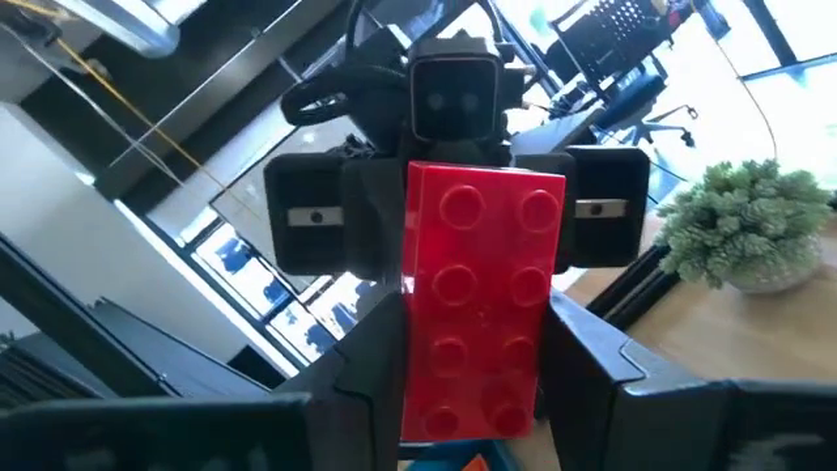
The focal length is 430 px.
What width must the gripper clear to close on the glossy red block? Reply in plain English.
=> I'd estimate 3.0 cm.
I'm curious how long the glossy red block is. Reply in plain English.
=> Roughly 6.0 cm.
